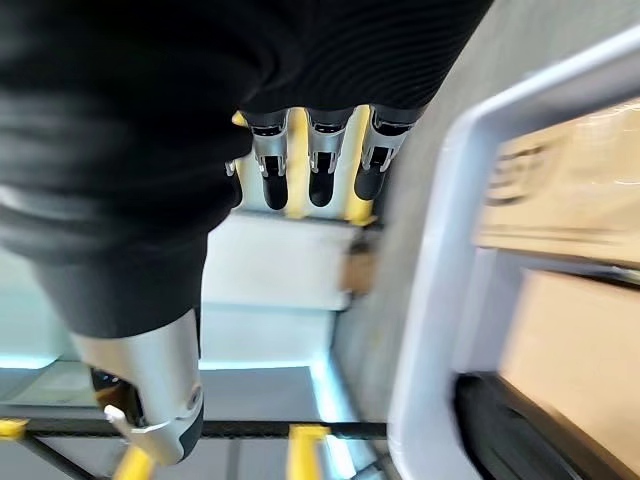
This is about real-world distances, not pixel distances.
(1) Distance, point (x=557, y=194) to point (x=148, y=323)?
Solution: approx 15in
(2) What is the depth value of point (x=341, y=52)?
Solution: It's about 3in away.
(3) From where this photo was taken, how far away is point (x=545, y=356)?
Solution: Point (x=545, y=356) sits about 14in away.
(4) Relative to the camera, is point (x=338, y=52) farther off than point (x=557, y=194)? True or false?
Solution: False.
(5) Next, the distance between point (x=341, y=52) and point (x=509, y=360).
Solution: About 17in, straight-line.
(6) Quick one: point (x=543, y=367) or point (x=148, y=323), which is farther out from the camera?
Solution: Point (x=543, y=367), it's more distant.
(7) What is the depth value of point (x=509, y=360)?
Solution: Its depth is about 15in.
